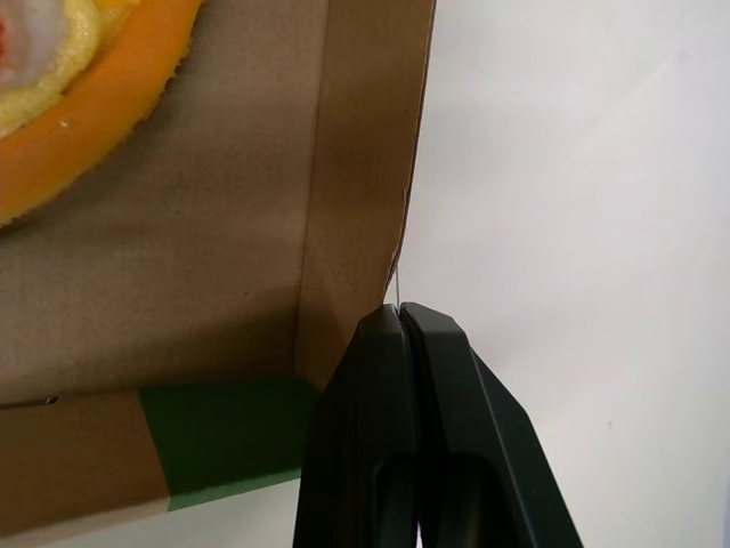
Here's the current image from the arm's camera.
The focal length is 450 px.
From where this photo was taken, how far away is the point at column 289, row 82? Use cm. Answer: About 12.2cm.
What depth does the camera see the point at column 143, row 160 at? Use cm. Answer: Maybe 10.5cm.
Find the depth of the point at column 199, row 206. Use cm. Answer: I'd say 11.5cm.
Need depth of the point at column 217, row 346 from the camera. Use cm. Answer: Somewhere near 12.3cm.
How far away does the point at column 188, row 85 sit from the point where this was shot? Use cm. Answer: Maybe 10.8cm.
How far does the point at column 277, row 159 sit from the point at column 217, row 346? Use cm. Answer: About 5.4cm.
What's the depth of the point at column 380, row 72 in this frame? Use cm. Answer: 10.4cm.
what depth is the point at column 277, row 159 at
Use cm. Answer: I'd say 12.4cm.
